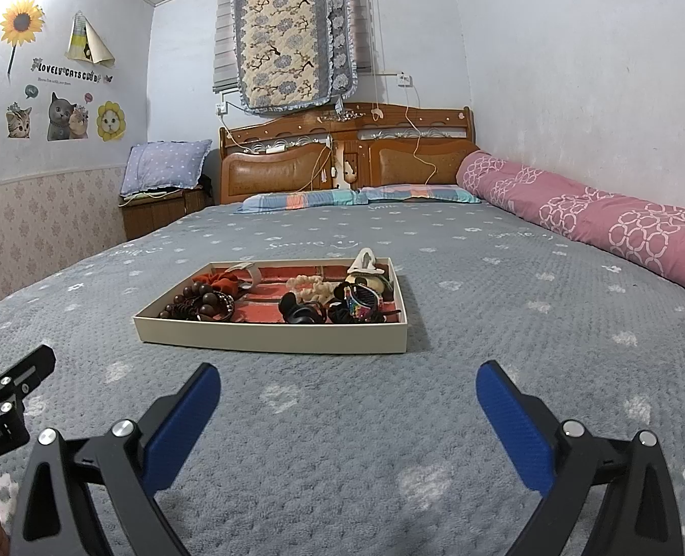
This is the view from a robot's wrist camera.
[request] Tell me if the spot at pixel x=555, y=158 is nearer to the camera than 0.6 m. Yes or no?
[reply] No
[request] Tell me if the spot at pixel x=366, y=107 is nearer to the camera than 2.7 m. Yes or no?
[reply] Yes
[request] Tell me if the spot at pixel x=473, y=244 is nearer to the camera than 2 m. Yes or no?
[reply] Yes
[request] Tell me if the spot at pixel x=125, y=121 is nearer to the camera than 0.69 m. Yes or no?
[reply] No
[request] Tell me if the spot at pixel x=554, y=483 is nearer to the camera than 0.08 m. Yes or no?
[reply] Yes
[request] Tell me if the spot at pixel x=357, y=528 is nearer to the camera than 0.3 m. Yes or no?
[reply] Yes
